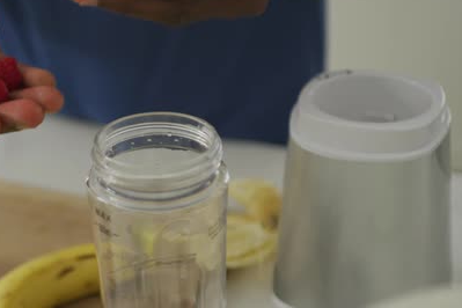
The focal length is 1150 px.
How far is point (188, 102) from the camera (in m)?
0.917
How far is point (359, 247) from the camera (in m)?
0.618
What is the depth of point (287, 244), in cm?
64.6
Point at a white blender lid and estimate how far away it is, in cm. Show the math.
Pixel: (369, 116)
Edge pixels: (291, 116), (449, 116)
Size in the image = 449 − 291 = 158 px
True size ≈ 8.5 cm
Depth = focal length × true size / size in the image = 1150 × 8.5 / 158 = 61.9 cm
